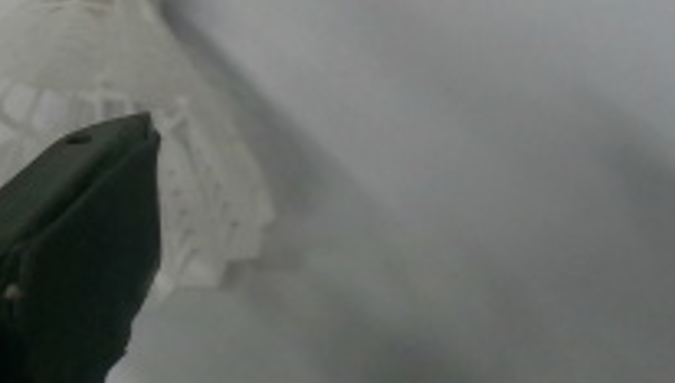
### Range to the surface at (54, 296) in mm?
~71 millimeters

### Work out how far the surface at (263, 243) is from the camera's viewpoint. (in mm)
~151 millimeters

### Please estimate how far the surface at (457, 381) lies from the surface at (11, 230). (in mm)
~96 millimeters

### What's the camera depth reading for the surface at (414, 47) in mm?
~162 millimeters

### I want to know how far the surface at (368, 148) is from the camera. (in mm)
~156 millimeters

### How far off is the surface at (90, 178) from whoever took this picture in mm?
~80 millimeters

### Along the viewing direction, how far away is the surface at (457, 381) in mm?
~141 millimeters

